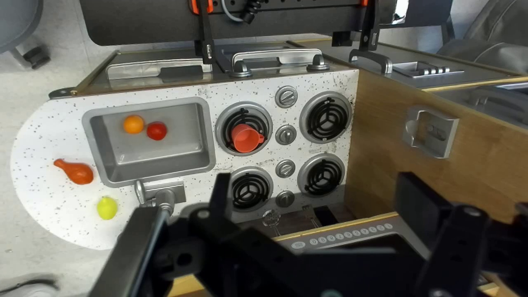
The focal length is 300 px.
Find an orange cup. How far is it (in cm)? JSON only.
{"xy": [246, 137], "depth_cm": 63.8}
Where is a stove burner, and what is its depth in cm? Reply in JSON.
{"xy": [250, 185], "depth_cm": 72.9}
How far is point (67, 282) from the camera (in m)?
1.36
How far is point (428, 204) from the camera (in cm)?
12.3
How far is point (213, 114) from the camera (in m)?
0.66
